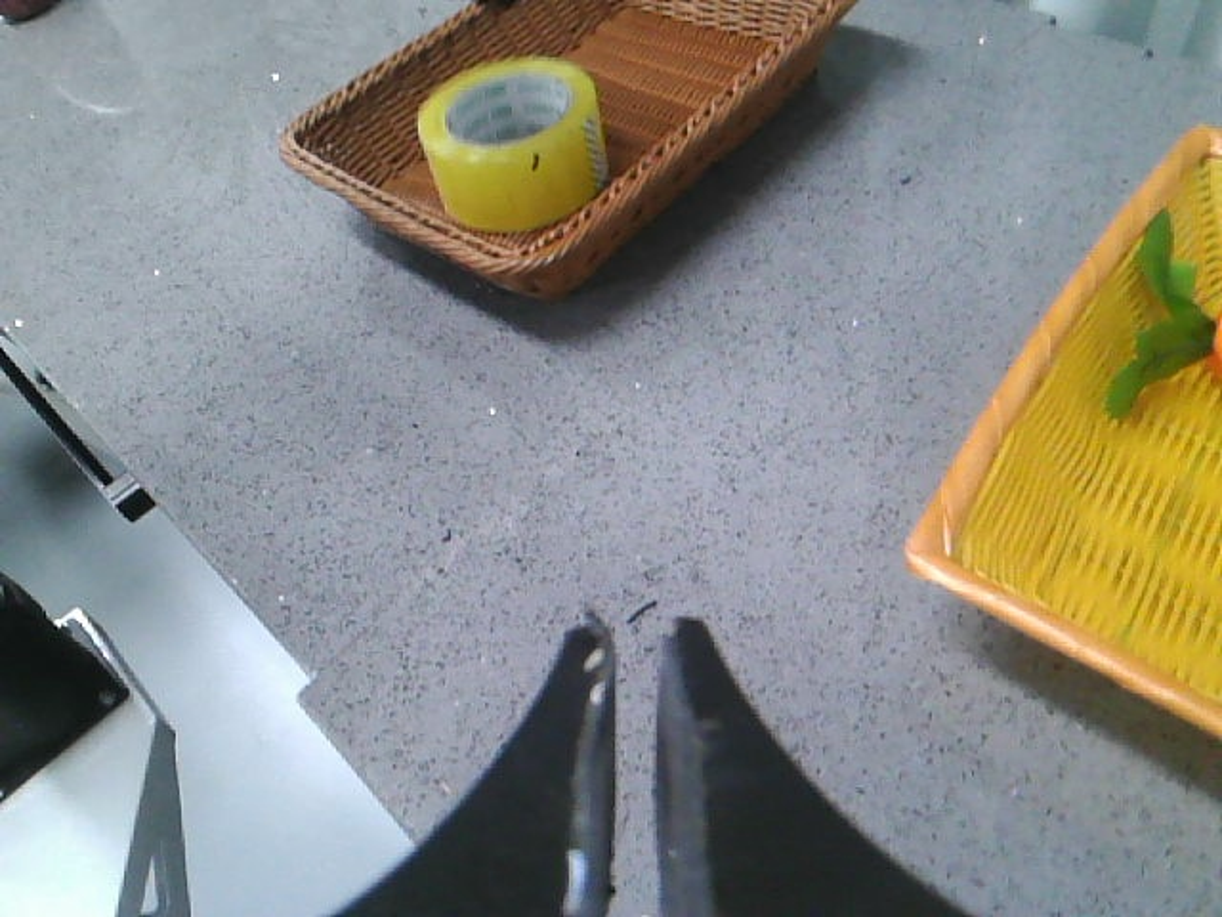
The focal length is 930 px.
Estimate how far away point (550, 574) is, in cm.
43.4
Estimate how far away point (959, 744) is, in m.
0.354
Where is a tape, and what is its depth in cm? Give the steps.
Location: (537, 170)
Edge pixels: (429, 160), (600, 130)
Size in the image = sqrt((600 - 429)^2 + (160 - 130)^2) = 174 px
Real size ≈ 10.4 cm
Depth = focal length * real size / size in the image = 930 * 10.4 / 174 = 55.6 cm
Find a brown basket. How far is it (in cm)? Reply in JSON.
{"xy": [690, 75], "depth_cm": 65.9}
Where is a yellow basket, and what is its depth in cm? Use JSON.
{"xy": [1072, 520], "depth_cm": 38.6}
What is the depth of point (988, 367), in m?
0.463
